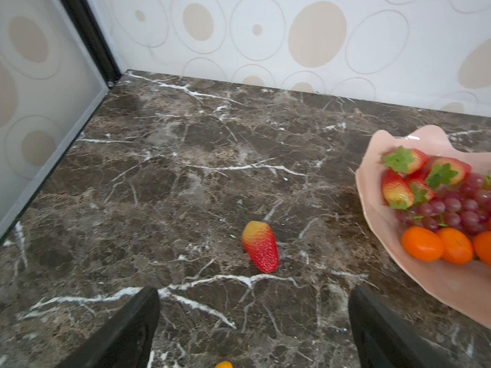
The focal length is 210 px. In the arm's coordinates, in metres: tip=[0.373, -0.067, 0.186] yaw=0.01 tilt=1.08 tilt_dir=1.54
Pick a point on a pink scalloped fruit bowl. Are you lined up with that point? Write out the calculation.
Pink scalloped fruit bowl: pixel (476, 291)
Going straight down, the gripper lands at: (239, 323)
Gap right in the picture: about 0.270 m
Gap up in the picture: about 0.026 m
Picture right, in the arm's axes = (cos(yaw), sin(yaw)) = (cos(0.01), sin(0.01)) = (1.000, 0.010)
Picture up, in the arm's axes = (-sin(yaw), cos(yaw)) = (-0.010, 1.000)
Move = gap right * picture right + gap up * picture up = 0.270 * (1.000, 0.010) + 0.026 * (-0.010, 1.000) = (0.270, 0.029) m
Target = tip + move = (0.373, -0.067) + (0.270, 0.029) = (0.643, -0.038) m
Length of the move = sqrt(0.270^2 + 0.029^2) = 0.272 m
Lined up (within 0.02 m)? 0.272 >= 0.02, so no
